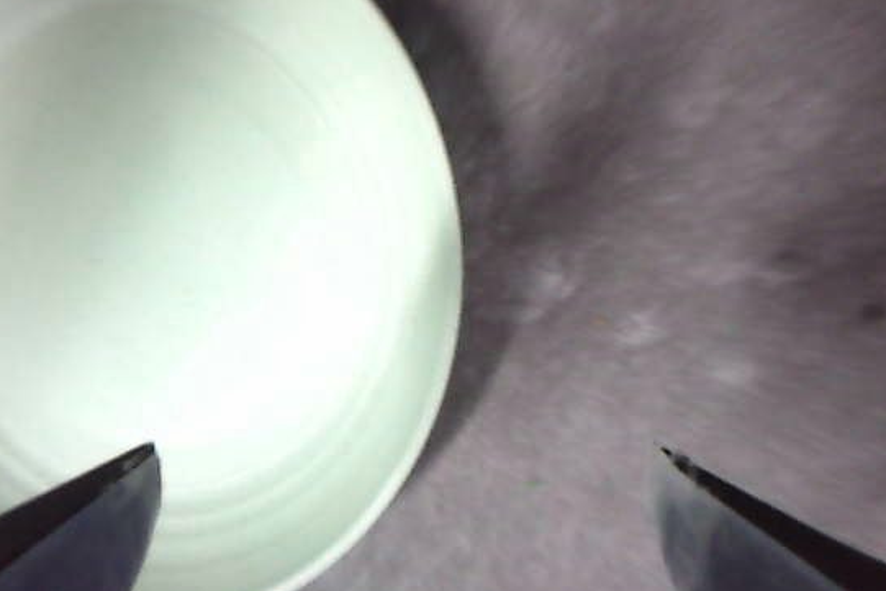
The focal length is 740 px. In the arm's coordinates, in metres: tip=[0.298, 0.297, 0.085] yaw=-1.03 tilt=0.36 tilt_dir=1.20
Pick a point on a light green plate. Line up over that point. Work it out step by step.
Light green plate: at (161, 259)
Where the gripper would land: (473, 395)
Offset right in the image ≈ -0.091 m
Offset up in the image ≈ 0.036 m
Image right, in the arm's axes = (cos(yaw), sin(yaw)) = (cos(-1.03), sin(-1.03)) = (0.515, -0.857)
Image up, in the arm's axes = (-sin(yaw), cos(yaw)) = (0.857, 0.515)
Move = offset right * image right + offset up * image up = -0.091 * (0.515, -0.857) + 0.036 * (0.857, 0.515) = (-0.016, 0.097) m
New position = tip + move = (0.298, 0.297) + (-0.016, 0.097) = (0.282, 0.394) m
Distance to move = sqrt((-0.016)^2 + 0.097^2) = 0.098 m
Lined up to begin with (within 0.02 m)? 0.098 >= 0.02, so no
